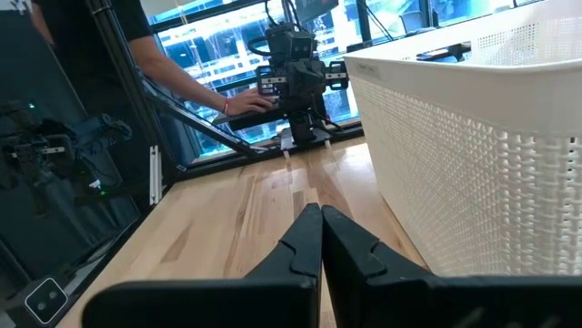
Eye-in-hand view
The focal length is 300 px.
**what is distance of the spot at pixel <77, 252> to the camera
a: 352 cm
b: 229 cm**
b: 229 cm

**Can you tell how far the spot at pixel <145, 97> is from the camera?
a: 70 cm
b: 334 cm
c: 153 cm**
a: 70 cm

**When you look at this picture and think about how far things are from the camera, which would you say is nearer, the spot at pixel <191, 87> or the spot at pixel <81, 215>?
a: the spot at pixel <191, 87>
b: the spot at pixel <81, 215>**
a: the spot at pixel <191, 87>

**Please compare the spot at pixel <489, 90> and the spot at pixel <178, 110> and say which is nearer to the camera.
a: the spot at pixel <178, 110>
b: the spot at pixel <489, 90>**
b: the spot at pixel <489, 90>

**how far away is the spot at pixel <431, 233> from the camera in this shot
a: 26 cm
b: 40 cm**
a: 26 cm

